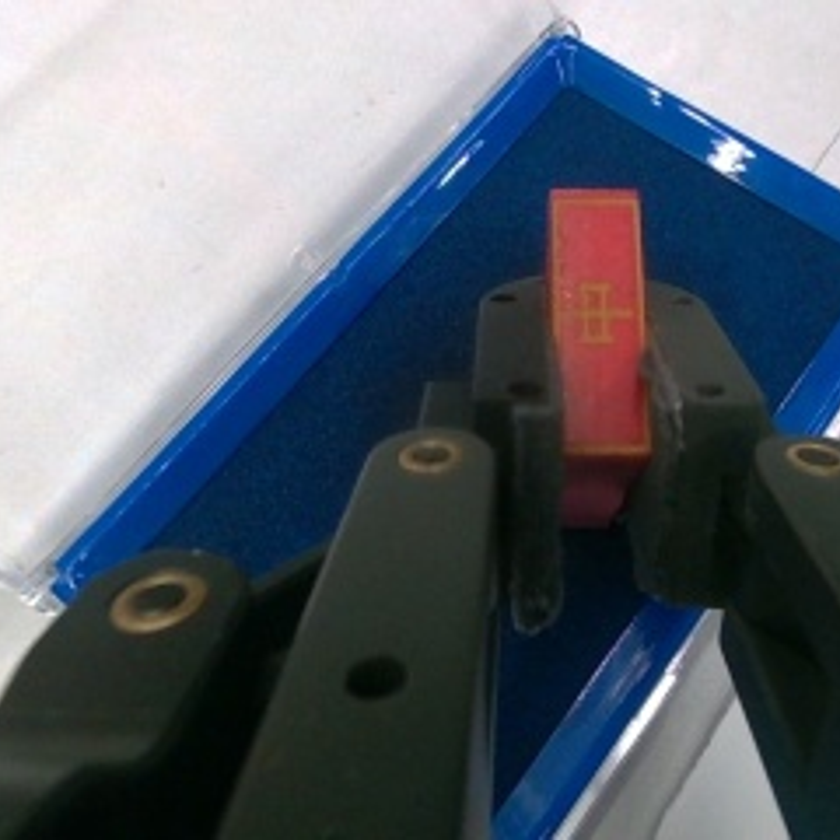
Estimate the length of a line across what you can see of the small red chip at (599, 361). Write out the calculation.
Real size ≈ 4.7 cm
Edge pixels: (592, 189), (606, 524)
Apparent size = √((606 − 592)² + (524 − 189)²) = 335 px
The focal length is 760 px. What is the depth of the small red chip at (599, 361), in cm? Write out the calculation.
Distance from the camera = focal length × real size / apparent size = 760 × 4.7 / 335 = 10.7 cm
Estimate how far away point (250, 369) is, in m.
0.123
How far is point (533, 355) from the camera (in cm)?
9.5
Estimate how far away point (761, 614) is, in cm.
8.2
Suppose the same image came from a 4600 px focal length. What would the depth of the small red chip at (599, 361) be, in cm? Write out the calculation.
Distance from the camera = focal length × real size / apparent size = 4600 × 4.7 / 335 = 64.5 cm
